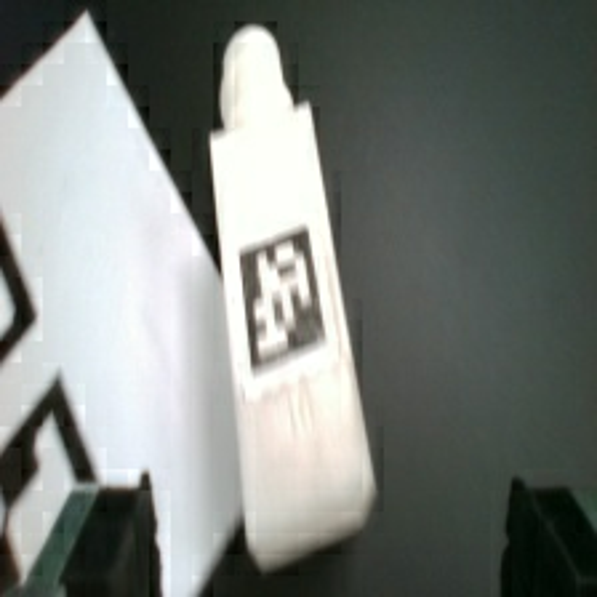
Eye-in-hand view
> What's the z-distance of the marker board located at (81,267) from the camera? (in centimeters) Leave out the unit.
15.9
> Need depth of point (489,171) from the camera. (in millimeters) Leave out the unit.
162
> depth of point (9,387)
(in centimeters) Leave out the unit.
14.8
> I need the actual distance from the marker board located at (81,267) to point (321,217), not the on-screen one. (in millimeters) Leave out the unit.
94
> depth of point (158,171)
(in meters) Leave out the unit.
0.169
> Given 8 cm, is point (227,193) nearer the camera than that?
No.
